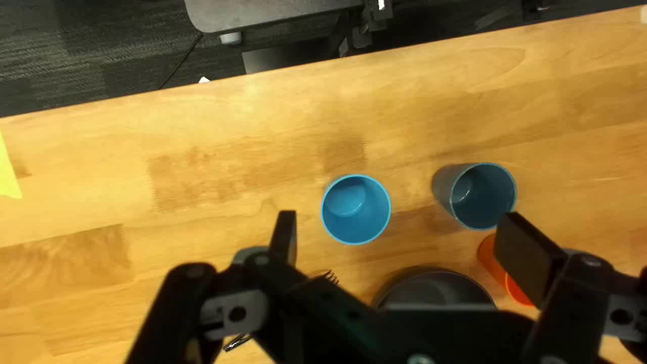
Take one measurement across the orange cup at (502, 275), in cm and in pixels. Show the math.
Real span ≈ 9.0 cm
Endpoints: (482, 240), (516, 301)
Span in the image = √((516 − 482)² + (301 − 240)²) = 70 px
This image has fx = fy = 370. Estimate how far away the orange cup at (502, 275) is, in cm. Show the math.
Depth = focal length × real span ÷ span in the image = 370 × 9.0 ÷ 70 = 47.6 cm
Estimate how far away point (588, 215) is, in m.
0.52
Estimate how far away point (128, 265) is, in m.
0.47
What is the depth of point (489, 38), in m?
0.47
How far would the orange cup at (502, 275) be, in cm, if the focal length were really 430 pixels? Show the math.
Depth = focal length × real span ÷ span in the image = 430 × 9.0 ÷ 70 = 55.3 cm
